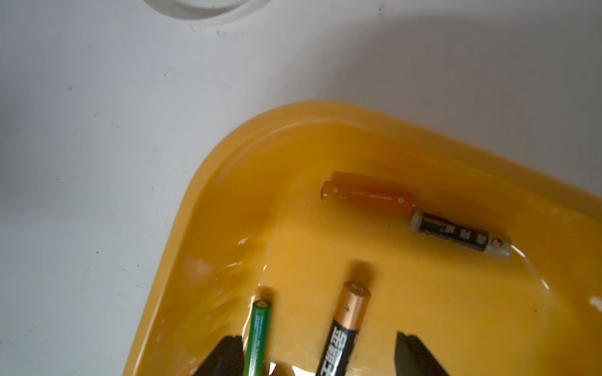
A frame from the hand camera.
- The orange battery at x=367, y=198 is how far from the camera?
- 13.4 cm
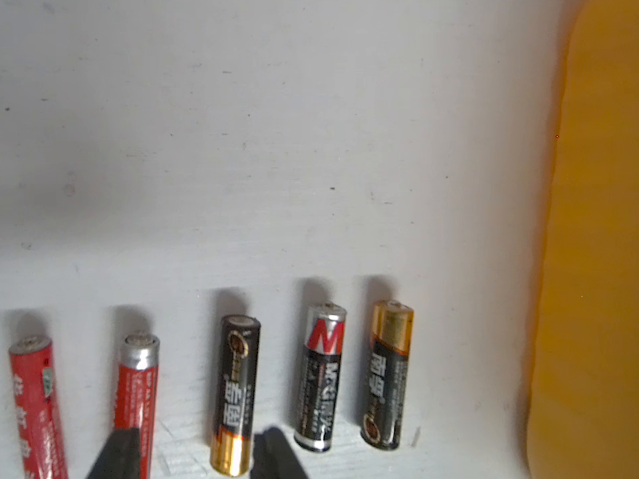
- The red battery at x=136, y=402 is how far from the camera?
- 14.1 cm
